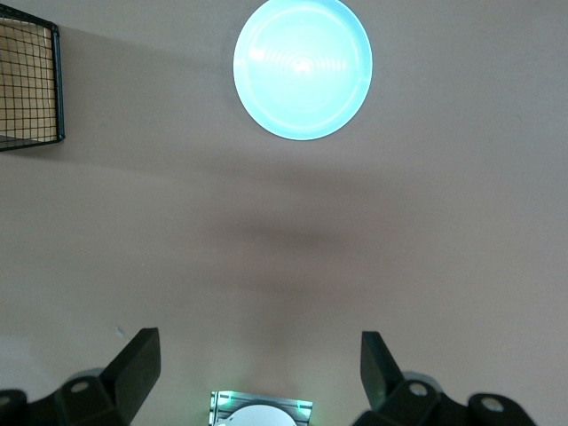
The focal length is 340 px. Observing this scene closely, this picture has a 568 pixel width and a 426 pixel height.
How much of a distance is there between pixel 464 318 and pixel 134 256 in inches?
22.57

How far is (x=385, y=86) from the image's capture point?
47.8 centimetres

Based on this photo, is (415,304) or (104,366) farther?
(104,366)

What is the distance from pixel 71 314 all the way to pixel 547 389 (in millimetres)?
884

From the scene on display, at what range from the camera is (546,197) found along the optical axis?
52.4 centimetres

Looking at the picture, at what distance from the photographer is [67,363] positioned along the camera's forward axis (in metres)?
0.637

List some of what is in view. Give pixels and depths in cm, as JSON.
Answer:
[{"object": "wooden board", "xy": [30, 85], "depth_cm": 45.8}, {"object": "pale blue plate", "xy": [303, 67], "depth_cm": 46.9}]

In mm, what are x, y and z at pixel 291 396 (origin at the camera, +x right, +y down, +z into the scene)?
(10, 349, 654)

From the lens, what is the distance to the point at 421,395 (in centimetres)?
10.1

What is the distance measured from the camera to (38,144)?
0.461m

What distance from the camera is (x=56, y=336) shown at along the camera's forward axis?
618mm

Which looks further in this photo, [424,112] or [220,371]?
[220,371]

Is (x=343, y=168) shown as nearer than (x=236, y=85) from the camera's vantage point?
No

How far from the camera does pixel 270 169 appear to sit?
1.696 ft

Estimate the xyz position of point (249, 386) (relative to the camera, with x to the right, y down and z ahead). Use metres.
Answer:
(-0.069, 0.327, 0.648)

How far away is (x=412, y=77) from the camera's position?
47.4 cm

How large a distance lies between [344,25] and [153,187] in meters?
0.358

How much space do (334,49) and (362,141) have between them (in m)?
0.132
